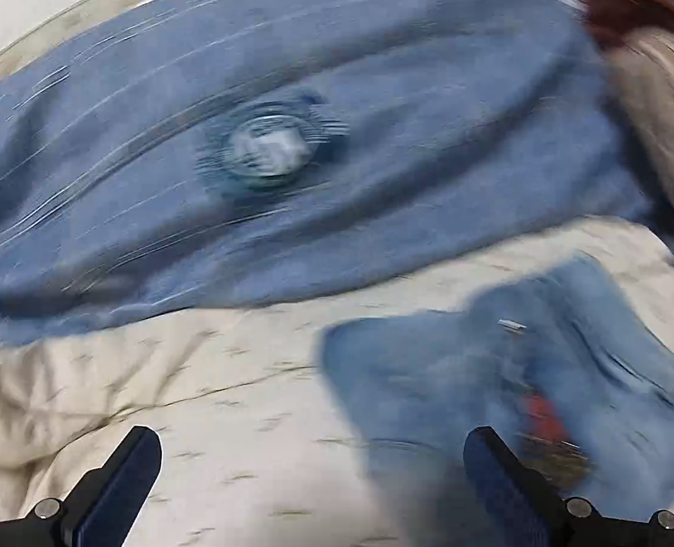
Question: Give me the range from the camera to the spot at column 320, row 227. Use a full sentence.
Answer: The distance between the camera and the spot at column 320, row 227 comes out to 14.7 inches.

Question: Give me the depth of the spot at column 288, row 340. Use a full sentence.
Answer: The distance between the camera and the spot at column 288, row 340 comes out to 13.3 inches.

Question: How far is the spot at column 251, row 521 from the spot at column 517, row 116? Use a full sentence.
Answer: Measured in 3D, the distance from the spot at column 251, row 521 to the spot at column 517, row 116 is 19.5 inches.

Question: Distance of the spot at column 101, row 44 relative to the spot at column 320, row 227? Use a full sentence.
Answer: The distance from the spot at column 320, row 227 to the spot at column 101, row 44 is 14.5 inches.

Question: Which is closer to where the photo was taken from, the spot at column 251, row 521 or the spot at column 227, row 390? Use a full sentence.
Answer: The spot at column 251, row 521 and the spot at column 227, row 390 differ in depth, and the closer of them is the spot at column 251, row 521.

